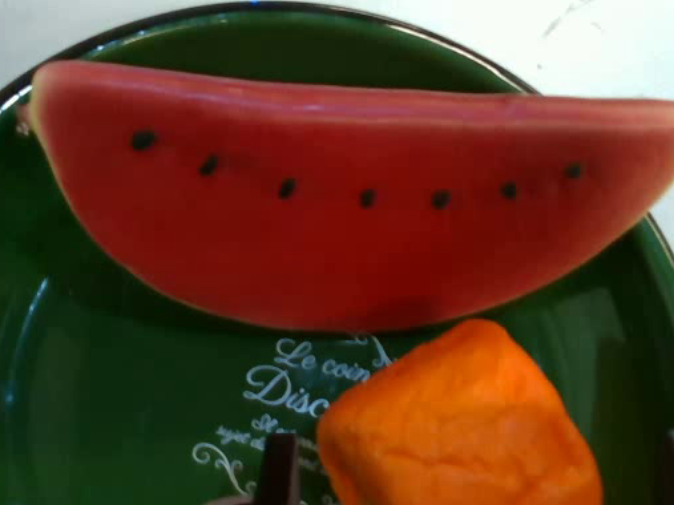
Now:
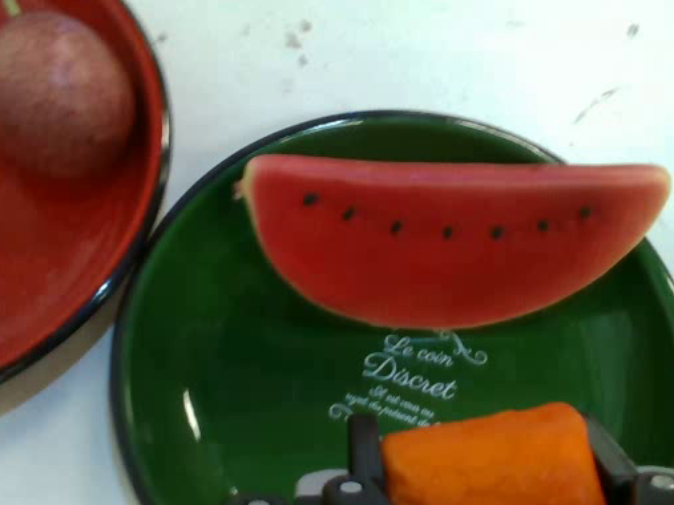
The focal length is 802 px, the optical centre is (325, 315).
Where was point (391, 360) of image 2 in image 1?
[284, 377]
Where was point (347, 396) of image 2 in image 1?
[219, 431]
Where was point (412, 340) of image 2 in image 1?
[315, 347]
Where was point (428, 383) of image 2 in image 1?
hidden
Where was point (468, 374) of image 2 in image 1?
hidden
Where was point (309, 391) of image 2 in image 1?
[163, 423]
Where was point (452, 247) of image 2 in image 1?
[374, 220]
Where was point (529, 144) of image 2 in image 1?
[487, 63]
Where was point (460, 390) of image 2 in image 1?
hidden
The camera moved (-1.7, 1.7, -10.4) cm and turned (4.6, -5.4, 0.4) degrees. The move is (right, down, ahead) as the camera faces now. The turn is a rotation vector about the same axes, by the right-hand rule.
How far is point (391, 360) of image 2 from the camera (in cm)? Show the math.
Match in image 1: (284, 377)
Lens distortion: small
Without the rotation = (284, 377) rotated by (-4.6, 5.4, -0.4) degrees = (360, 442)
Parallax in y = 442 − 360 = 82 px
Pixels from centre = 442 − 315 = 127 px
Depth = (focal length × move down − pixels from centre × move ahead) / parallax = (802 × 1.7 − 127 × (-10.4)) / 82 = (1363.4 − (-1320.8)) / 82 = 2684.2 / 82 = 32.7 cm
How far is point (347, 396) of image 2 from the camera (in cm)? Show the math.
Match in image 1: (219, 431)
Lens distortion: small
Without the rotation = (219, 431) rotated by (-4.6, 5.4, -0.4) degrees = (295, 497)
Parallax in y = 497 − 396 = 101 px
Pixels from centre = 497 − 315 = 182 px
Depth = (focal length × move down − pixels from centre × move ahead) / parallax = (802 × 1.7 − 182 × (-10.4)) / 101 = (1363.4 − (-1892.8)) / 101 = 3256.2 / 101 = 32.2 cm
